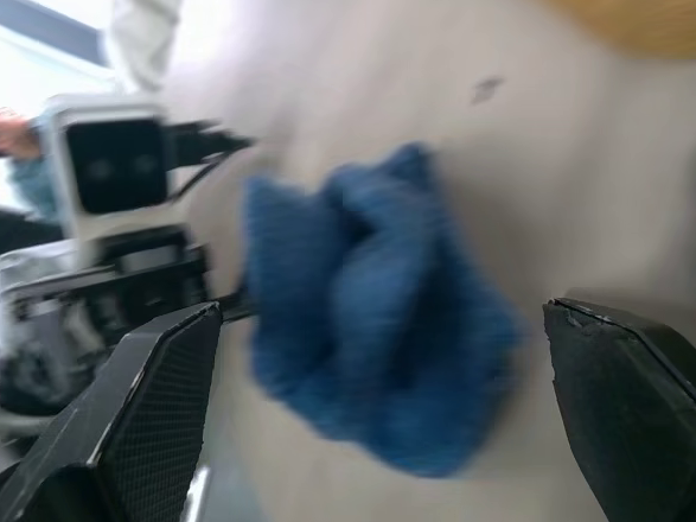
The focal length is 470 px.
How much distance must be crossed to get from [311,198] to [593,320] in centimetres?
7.5

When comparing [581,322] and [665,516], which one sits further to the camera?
[581,322]

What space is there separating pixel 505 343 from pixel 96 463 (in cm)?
8.1

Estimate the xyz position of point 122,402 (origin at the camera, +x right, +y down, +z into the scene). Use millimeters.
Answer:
(-30, 19, 61)

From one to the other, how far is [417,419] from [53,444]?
2.81 inches

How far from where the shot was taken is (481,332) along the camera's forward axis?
103 mm

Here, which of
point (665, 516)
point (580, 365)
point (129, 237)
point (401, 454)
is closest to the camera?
point (665, 516)

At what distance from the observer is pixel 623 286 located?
0.097 meters

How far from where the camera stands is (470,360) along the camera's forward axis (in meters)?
0.102

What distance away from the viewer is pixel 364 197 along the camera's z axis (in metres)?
0.117

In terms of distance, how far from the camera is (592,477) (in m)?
0.080

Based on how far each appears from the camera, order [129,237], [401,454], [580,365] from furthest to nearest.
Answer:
[129,237] > [401,454] > [580,365]

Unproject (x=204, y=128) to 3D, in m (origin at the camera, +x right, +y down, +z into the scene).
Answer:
(-0.072, -0.066, 0.233)

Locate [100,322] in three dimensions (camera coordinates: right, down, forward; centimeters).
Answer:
(-10.1, 2.5, 18.7)

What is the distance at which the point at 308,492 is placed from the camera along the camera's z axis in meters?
0.168

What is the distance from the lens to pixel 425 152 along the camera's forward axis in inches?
5.68

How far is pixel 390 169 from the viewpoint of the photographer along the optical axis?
0.142 meters

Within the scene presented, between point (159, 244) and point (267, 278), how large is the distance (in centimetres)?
10.9

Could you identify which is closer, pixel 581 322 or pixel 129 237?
pixel 581 322

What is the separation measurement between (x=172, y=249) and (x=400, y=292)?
0.136m

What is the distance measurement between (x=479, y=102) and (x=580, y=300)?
6.9 centimetres

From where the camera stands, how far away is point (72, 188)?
193 millimetres
